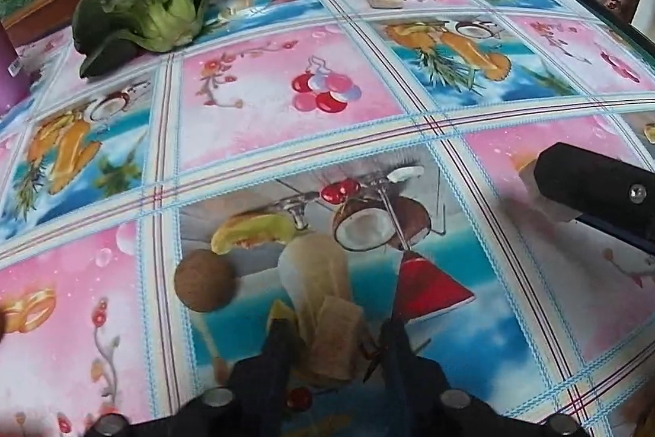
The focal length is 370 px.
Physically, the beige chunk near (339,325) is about 3cm in length.
